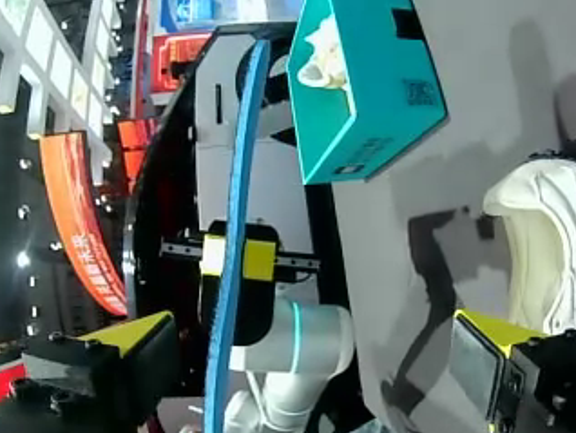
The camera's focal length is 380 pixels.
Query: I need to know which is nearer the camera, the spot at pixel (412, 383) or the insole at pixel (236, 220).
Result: The closer one is the insole at pixel (236, 220).
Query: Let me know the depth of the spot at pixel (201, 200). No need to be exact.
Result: Somewhere near 271 cm.
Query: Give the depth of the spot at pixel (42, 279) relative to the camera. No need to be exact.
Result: It's about 590 cm away.
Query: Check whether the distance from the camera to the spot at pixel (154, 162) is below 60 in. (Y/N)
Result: N
